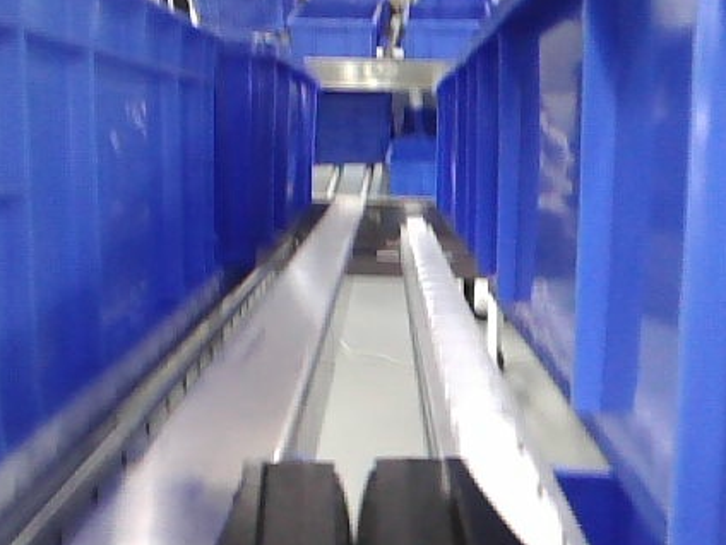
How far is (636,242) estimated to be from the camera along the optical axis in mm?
261

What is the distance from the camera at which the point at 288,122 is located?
0.84 m

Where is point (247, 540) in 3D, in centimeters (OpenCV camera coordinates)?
(-1.3, 2.9, 9.2)

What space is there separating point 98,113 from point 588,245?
20.0cm

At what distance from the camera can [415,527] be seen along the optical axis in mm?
94

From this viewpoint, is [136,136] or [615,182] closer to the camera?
[615,182]

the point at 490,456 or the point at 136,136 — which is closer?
the point at 490,456

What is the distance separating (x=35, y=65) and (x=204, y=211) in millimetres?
269

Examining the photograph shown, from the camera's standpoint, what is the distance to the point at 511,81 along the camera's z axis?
49.9 cm

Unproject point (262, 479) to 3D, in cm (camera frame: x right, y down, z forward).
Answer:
(-1.3, 2.6, 10.6)

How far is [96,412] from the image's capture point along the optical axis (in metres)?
0.34

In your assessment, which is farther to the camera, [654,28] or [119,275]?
[119,275]

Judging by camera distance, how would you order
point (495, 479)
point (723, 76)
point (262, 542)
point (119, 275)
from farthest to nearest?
point (119, 275) > point (495, 479) > point (723, 76) > point (262, 542)

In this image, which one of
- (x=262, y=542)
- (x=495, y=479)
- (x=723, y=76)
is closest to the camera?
(x=262, y=542)

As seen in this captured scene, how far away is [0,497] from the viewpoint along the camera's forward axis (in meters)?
0.26

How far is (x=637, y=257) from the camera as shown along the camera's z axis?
10.25 inches

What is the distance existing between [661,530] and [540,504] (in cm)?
3.4

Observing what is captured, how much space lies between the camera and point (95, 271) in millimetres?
348

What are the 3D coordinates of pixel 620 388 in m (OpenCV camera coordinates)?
(0.085, 0.038, 0.281)

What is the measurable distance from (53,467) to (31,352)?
0.137ft

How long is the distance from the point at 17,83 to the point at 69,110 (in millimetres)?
44

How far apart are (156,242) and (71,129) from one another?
133mm

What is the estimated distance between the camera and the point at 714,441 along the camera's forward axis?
0.20 metres
